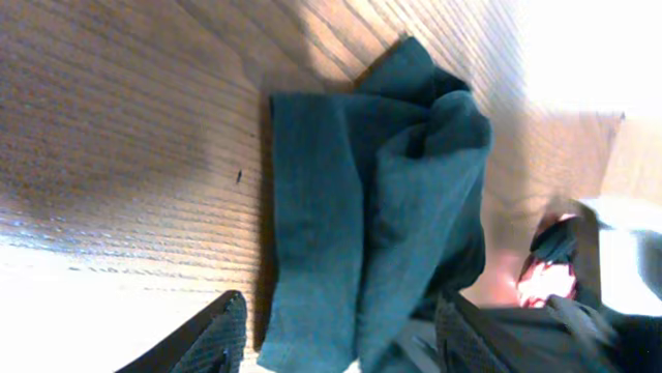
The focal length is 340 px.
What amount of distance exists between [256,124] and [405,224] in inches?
3.61

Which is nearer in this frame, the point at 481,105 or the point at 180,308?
the point at 180,308

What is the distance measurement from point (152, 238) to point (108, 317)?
0.032m

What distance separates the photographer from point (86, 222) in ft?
0.367

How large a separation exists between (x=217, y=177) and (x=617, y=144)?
0.908 meters

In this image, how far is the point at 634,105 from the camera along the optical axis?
2.367 feet

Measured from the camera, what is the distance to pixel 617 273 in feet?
0.471

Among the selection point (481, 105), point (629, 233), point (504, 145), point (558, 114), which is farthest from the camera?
point (558, 114)

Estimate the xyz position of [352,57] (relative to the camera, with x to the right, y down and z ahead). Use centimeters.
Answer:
(1.0, -6.9, 17.8)

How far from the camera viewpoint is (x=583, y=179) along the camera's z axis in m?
0.605

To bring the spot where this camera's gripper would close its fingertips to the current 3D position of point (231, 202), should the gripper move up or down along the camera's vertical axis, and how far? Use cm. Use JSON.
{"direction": "up", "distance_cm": 2.7}

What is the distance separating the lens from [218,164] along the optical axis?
14.0 cm

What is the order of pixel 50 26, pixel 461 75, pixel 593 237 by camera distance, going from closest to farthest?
pixel 50 26
pixel 593 237
pixel 461 75

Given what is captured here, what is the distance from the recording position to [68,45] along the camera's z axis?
0.101 m

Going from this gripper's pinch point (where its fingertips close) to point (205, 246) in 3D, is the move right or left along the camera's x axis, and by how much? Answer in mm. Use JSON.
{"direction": "left", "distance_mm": 54}

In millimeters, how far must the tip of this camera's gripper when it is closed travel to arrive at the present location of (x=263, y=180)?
77

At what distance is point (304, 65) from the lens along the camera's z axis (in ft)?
0.521

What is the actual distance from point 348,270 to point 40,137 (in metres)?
0.134

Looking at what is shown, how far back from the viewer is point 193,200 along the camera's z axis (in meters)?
0.135

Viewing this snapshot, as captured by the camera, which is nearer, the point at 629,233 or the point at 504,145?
the point at 629,233

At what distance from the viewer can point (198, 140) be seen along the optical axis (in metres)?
0.132

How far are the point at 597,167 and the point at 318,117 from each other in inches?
29.19

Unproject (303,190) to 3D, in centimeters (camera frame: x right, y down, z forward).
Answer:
(-1.5, 0.1, 16.3)

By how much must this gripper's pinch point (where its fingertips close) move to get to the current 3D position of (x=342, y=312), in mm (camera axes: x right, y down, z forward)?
(6, 33, 83)

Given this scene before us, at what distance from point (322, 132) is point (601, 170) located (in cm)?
78.6

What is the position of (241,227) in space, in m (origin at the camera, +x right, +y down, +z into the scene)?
(-0.042, 0.018, 0.153)
